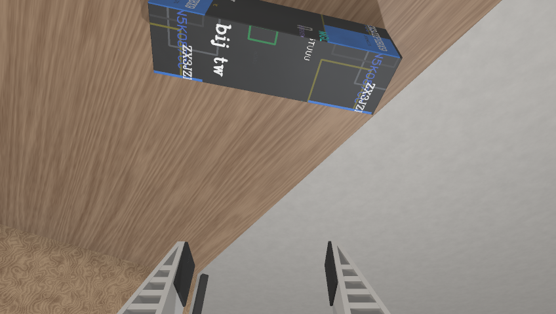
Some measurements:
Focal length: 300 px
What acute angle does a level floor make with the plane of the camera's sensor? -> 44 deg.
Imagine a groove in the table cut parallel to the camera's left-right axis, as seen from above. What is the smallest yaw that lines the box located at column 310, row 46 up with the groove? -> 12 deg.
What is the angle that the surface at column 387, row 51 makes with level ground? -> 89 deg.
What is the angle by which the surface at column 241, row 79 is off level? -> 0 deg.
